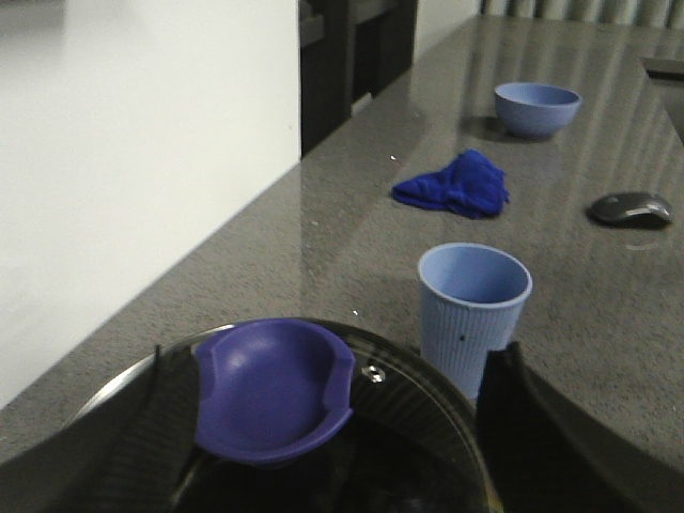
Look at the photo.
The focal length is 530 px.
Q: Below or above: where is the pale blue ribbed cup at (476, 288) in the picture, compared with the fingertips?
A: above
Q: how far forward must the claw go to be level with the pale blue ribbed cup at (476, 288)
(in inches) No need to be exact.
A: 11 inches
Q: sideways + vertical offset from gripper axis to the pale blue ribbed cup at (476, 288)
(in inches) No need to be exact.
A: right by 4 inches; down by 5 inches
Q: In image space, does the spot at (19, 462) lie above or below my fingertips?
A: below
